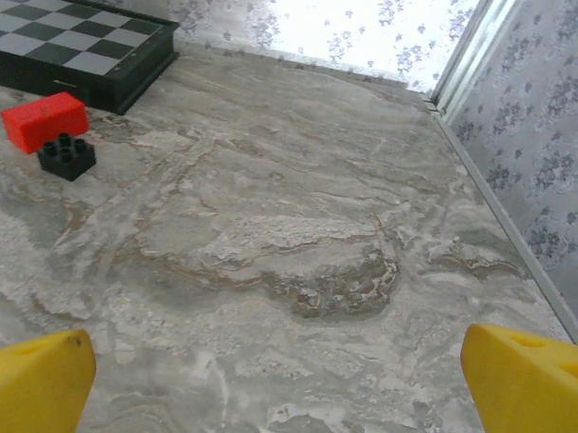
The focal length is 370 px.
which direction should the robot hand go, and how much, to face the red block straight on Left by 20.3 cm / up by 0.1 cm.
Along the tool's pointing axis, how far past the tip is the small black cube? 21.9 cm.
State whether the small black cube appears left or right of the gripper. Left.
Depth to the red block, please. 31.3 cm.
